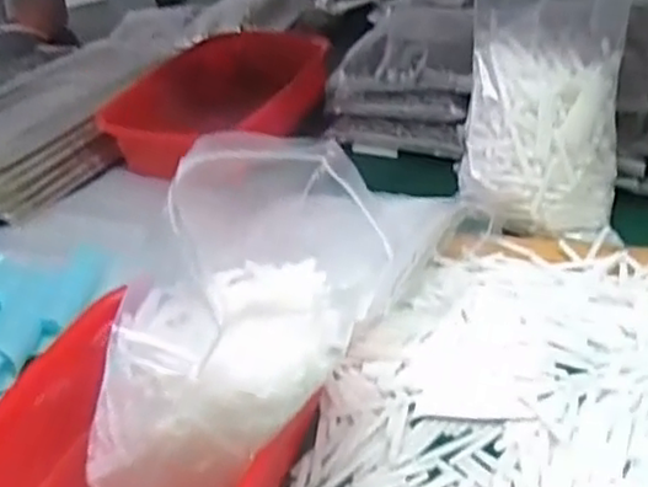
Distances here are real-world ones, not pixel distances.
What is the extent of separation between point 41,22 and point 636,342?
45.57 inches

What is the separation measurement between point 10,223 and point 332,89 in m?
0.393

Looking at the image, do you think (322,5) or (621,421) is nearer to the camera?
(621,421)

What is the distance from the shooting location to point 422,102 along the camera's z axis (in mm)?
866

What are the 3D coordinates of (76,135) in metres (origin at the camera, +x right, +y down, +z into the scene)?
(-0.290, -0.127, 0.972)

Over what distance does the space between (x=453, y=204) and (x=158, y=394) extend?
1.047 feet

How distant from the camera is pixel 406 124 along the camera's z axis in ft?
2.924

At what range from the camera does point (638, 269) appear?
0.638 m

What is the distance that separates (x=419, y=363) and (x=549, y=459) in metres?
0.129

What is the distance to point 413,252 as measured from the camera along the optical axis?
26.35 inches

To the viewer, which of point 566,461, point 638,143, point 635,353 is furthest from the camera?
point 638,143

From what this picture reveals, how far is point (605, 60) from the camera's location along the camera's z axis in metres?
0.633

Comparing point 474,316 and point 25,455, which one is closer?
point 25,455

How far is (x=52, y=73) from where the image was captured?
105.0 cm

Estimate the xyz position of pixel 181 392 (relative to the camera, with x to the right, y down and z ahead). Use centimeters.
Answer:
(-7.8, 8.2, 44.6)

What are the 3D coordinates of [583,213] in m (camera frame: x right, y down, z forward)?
(0.228, -0.027, 0.688)

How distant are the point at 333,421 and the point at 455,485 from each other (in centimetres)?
10.5

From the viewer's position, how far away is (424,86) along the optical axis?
85.1 centimetres

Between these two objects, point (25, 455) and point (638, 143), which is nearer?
point (25, 455)

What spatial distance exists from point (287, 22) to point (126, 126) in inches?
12.30

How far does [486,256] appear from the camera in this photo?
682mm

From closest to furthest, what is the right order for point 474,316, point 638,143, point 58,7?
point 474,316
point 638,143
point 58,7

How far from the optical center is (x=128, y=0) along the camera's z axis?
164.8 centimetres
